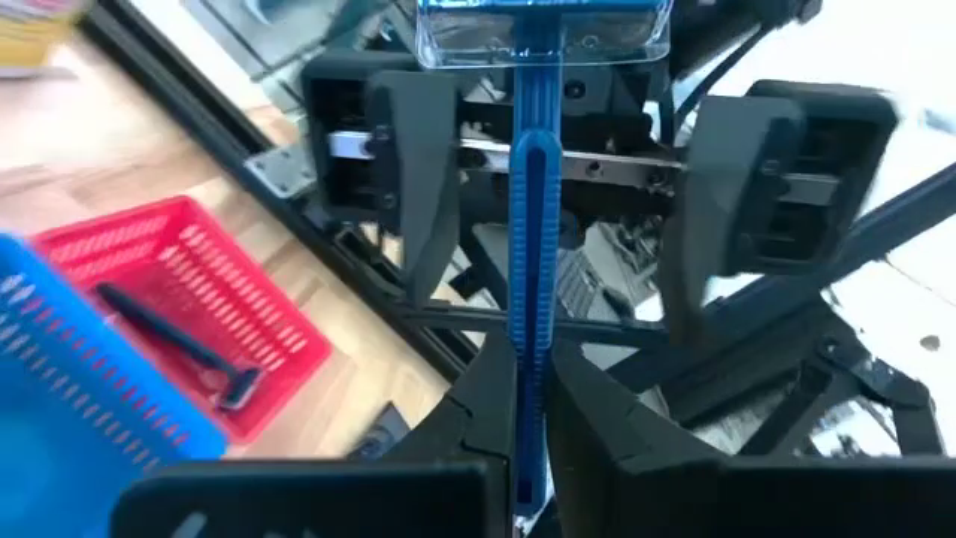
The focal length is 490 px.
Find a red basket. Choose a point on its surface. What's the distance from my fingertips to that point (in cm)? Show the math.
Where the fingertips would meet: pixel (526, 358), depth ≈ 11.0 cm
Red basket: pixel (157, 248), depth ≈ 36.2 cm
Forward = object depth − fingertip depth = 36.2 − 11.0 = 25.2 cm
Right of the fingertips ≈ -25.5 cm
Down from the fingertips ≈ -3.8 cm
Distance = √(forward² + right² + down²) = √(25.2² + (-25.5)² + (-3.8)²) = 36.1 cm
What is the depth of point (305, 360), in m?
0.378
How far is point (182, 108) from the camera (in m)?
0.525
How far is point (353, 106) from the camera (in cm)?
18.1
